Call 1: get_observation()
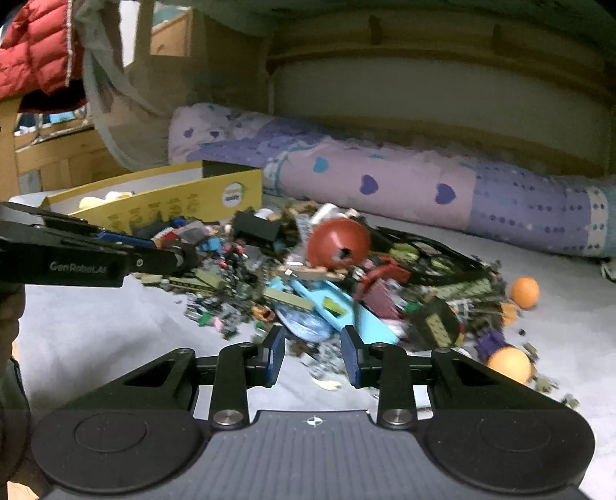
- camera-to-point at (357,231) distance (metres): 0.32
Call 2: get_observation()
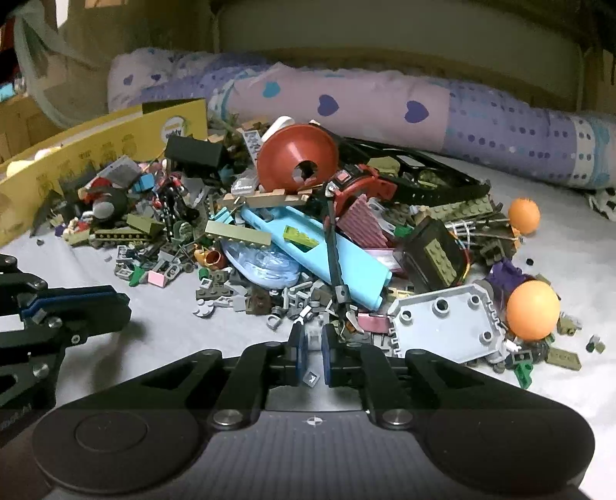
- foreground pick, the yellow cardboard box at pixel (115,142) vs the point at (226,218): point at (226,218)
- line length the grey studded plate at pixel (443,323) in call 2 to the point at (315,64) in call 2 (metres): 1.48
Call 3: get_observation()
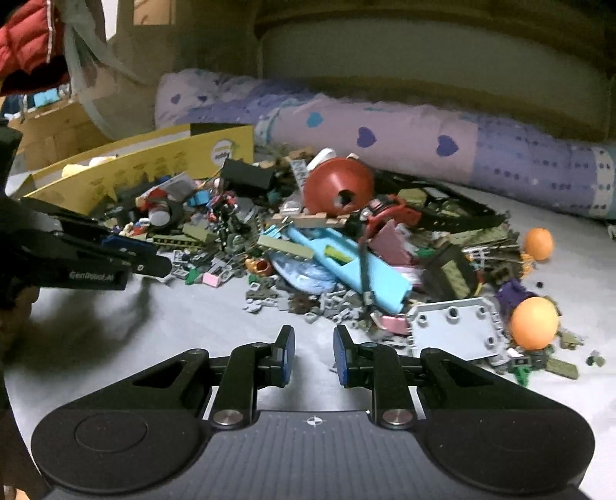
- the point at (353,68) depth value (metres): 1.23
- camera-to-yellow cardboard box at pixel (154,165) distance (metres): 0.44
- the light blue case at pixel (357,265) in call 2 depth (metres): 0.18
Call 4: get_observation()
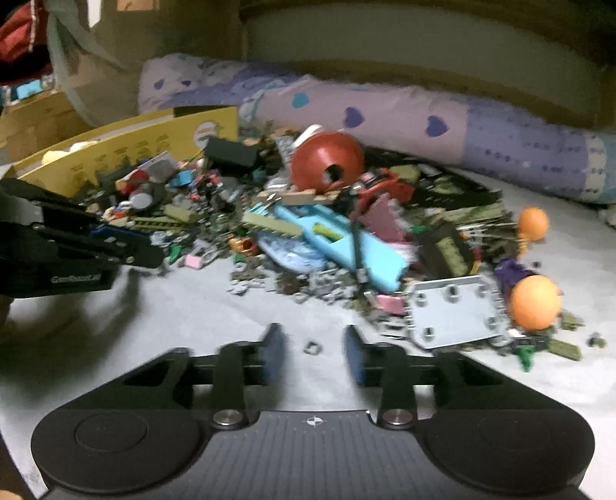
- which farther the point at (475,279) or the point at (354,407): point at (475,279)
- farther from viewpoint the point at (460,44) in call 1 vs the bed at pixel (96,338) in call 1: point at (460,44) in call 1
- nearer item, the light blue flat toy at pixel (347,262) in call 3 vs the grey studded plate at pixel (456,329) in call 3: grey studded plate
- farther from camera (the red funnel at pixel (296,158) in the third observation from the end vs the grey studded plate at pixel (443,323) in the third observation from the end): red funnel
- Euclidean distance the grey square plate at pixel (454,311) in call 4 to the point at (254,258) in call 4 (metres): 0.16
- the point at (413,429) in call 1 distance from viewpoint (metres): 0.05
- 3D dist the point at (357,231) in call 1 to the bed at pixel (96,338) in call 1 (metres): 0.31
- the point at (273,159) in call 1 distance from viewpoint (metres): 0.76
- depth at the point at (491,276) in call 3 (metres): 0.22
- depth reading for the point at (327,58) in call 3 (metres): 1.25
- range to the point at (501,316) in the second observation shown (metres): 0.17
